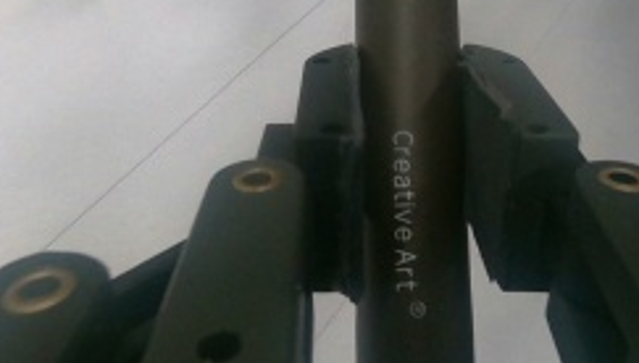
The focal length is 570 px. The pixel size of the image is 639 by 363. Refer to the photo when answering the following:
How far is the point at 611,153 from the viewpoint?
0.227 meters

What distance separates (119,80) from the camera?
0.239m

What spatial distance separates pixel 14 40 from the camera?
0.246 metres

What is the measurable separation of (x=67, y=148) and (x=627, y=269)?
0.685 ft

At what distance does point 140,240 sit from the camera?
0.682ft

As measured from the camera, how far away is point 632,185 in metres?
0.074

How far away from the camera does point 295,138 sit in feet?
0.279

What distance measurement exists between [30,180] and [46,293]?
0.171 meters

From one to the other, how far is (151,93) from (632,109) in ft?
0.671

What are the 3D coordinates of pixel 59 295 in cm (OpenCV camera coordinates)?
(-2.8, 1.2, 6.5)

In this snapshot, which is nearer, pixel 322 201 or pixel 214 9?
pixel 322 201

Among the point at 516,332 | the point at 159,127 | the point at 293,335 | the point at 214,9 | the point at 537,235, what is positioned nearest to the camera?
the point at 293,335

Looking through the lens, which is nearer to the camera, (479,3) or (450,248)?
(450,248)

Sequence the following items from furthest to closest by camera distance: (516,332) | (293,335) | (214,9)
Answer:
(214,9), (516,332), (293,335)

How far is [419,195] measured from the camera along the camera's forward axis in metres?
0.093

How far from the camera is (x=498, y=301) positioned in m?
0.199

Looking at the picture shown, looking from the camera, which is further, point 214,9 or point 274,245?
point 214,9

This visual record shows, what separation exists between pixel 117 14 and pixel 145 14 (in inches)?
0.48

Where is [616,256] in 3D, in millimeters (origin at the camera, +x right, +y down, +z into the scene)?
(34, 9, 63)

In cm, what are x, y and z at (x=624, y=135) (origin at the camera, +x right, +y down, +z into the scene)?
(13.0, -1.9, 23.1)

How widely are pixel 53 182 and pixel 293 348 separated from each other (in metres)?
0.187

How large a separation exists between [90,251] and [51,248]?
0.013 m

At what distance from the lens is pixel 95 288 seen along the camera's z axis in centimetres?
6.6
